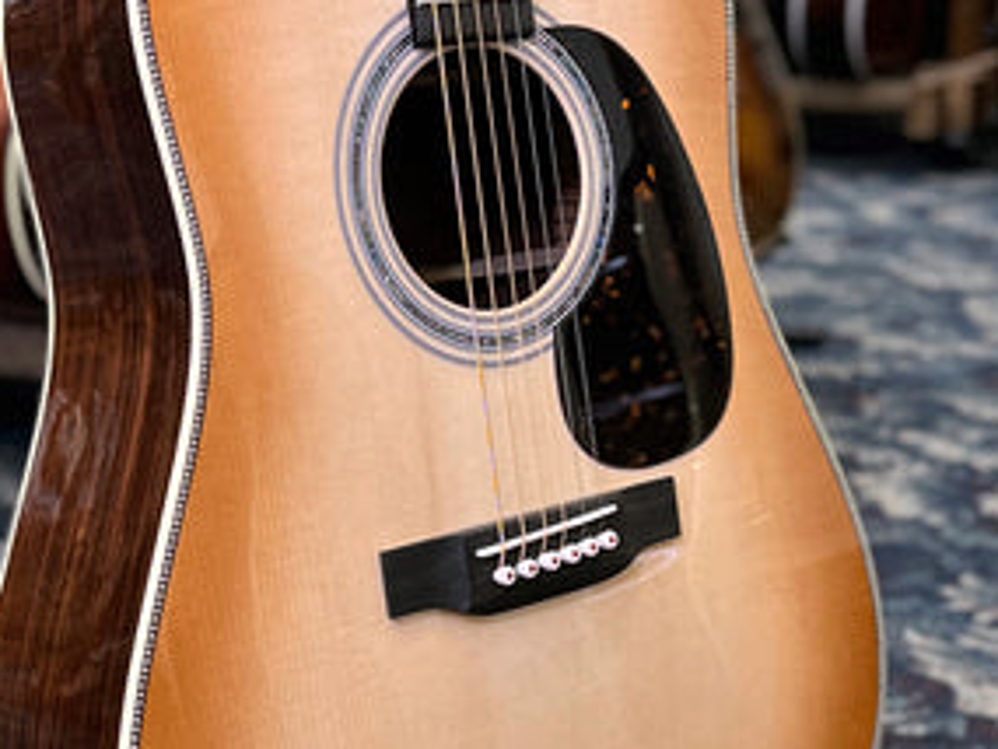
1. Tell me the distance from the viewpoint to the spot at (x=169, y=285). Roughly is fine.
1080 mm
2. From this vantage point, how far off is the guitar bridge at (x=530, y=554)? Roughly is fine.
1107 mm
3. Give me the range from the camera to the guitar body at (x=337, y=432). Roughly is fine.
1077 mm
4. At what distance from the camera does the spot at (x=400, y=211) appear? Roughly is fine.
1123 mm
